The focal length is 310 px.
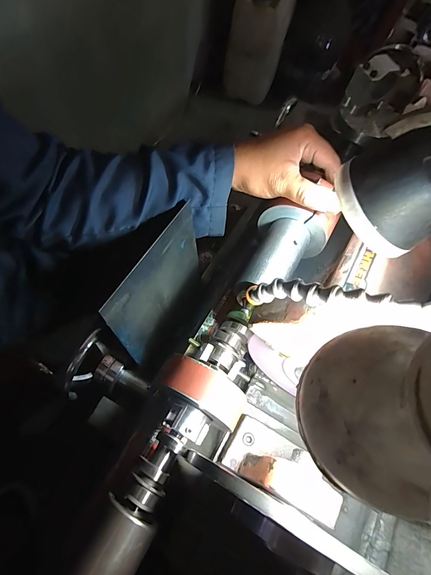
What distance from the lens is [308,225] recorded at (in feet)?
1.170

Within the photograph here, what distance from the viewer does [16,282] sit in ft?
1.332

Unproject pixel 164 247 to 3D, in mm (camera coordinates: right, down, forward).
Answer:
(-60, -44, 353)

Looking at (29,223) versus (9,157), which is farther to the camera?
(29,223)

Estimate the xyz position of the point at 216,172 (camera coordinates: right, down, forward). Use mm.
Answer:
(-1, -123, 347)

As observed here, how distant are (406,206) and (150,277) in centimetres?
24.4

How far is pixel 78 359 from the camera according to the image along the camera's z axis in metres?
0.391

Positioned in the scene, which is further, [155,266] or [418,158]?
[155,266]

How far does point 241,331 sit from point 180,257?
15.1 cm

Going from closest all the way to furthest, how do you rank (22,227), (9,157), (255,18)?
(9,157) < (22,227) < (255,18)

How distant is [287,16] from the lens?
1.218 m

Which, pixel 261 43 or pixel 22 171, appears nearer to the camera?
pixel 22 171

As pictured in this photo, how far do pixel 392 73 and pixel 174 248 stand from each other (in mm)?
461

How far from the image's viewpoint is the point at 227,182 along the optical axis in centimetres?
35.5

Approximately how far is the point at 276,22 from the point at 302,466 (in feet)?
4.978

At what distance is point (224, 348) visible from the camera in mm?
289

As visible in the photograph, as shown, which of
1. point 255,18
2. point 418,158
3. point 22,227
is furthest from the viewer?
point 255,18

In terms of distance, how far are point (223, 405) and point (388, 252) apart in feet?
0.567

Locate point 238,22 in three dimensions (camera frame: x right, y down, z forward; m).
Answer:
(0.084, -1.083, 1.361)

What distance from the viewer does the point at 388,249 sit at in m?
0.246

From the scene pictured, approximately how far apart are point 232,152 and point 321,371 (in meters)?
0.264

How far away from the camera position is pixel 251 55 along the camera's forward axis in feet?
4.697

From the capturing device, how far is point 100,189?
338 millimetres
